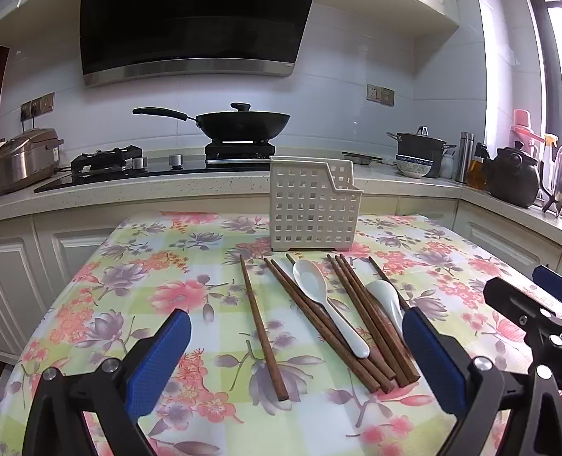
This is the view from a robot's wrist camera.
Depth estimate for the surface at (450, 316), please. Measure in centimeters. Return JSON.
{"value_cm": 25.7}
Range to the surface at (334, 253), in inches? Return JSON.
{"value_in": 16.6}
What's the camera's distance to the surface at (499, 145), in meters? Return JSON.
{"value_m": 0.817}
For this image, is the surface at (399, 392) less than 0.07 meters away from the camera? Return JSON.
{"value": false}
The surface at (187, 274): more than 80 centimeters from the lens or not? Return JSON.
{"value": false}
